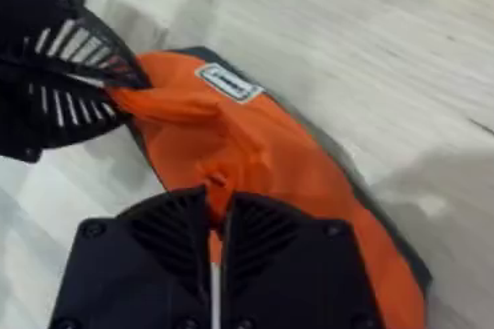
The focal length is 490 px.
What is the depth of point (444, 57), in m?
0.28
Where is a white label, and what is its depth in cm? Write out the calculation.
Location: (221, 79)
Edge pixels: (201, 68), (253, 97)
Size in pixels = sqrt((253 - 201)^2 + (97 - 68)^2) = 60 px
Physical size: about 3.5 cm
Distance from the camera = focal length * physical size / size in pixels = 490 * 3.5 / 60 = 28.6 cm
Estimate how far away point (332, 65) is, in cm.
30.3
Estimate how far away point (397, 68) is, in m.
0.29
